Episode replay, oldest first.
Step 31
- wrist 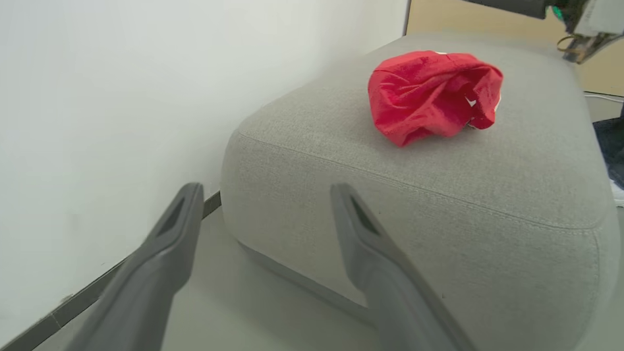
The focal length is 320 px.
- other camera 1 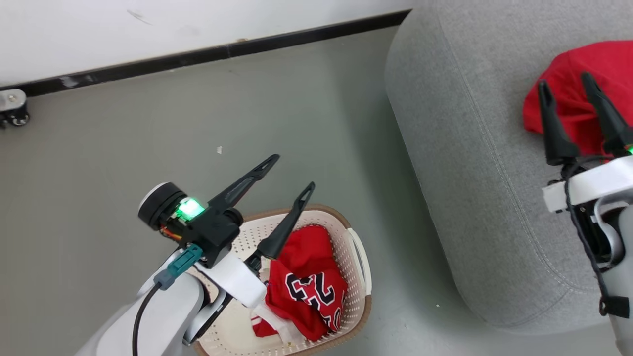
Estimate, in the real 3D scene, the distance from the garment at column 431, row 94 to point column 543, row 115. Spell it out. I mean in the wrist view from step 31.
Eight inches.
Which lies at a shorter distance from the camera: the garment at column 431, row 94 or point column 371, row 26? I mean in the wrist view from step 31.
The garment at column 431, row 94.
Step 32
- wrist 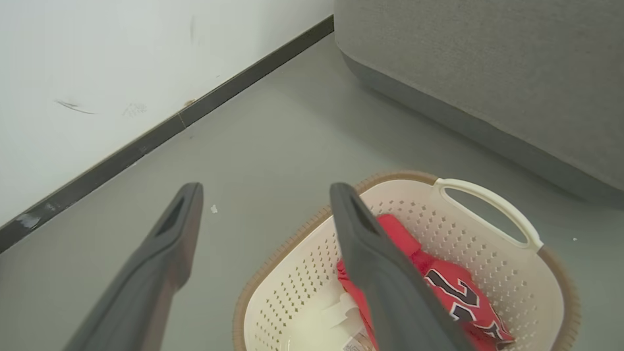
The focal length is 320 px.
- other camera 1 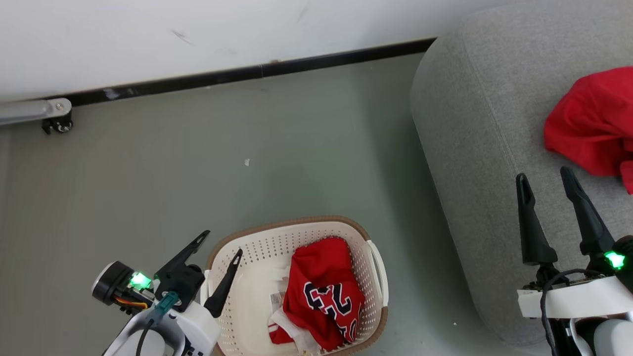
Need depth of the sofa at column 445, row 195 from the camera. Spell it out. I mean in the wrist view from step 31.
Fifteen inches.
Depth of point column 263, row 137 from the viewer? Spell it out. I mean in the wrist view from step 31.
Twenty inches.
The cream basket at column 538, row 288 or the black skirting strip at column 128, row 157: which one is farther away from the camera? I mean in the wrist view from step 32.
The black skirting strip.
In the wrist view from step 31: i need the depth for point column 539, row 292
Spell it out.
Fourteen inches.
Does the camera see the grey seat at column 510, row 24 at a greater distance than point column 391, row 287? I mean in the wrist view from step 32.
Yes.
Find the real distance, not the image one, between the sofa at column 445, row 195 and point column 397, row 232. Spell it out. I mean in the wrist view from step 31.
Three inches.
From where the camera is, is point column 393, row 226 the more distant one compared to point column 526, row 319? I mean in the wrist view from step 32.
Yes.
